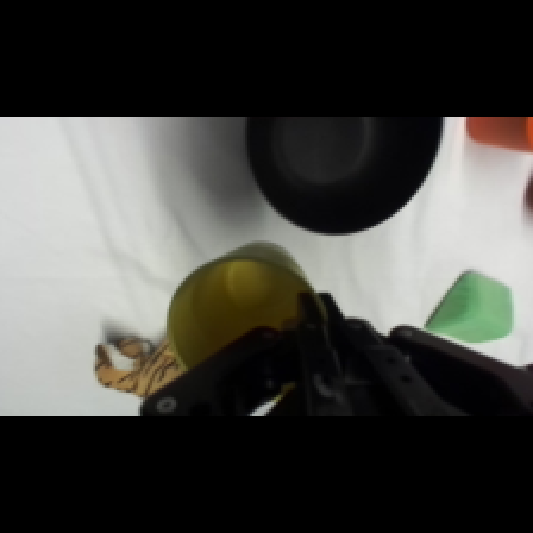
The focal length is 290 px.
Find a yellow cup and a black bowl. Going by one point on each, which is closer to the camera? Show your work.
Yellow cup: pixel (239, 298), depth ~ 20.3 cm
Black bowl: pixel (346, 167), depth ~ 31.1 cm
Comparison: 20.3 < 31.1
Answer: yellow cup
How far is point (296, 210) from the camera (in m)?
0.30
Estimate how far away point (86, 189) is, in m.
0.29
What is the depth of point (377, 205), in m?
0.29
